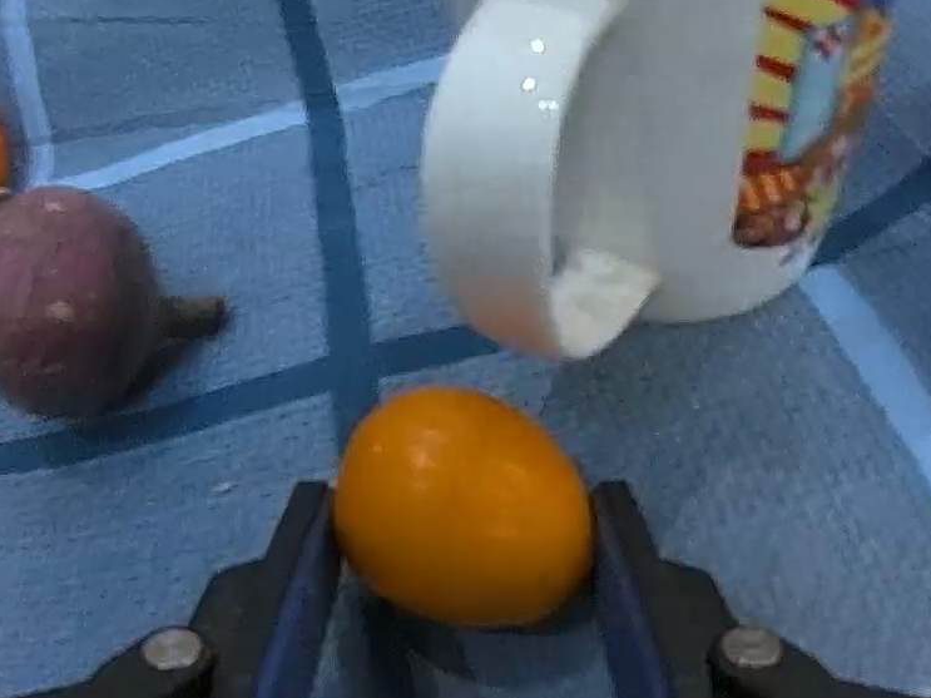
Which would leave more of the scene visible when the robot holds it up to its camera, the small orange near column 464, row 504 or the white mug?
the small orange
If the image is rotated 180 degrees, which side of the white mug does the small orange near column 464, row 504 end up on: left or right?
right
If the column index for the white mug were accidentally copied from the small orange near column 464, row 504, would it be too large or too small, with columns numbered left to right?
too small
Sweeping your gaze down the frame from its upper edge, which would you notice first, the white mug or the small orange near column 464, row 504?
the white mug
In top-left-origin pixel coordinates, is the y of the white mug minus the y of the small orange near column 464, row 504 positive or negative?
negative
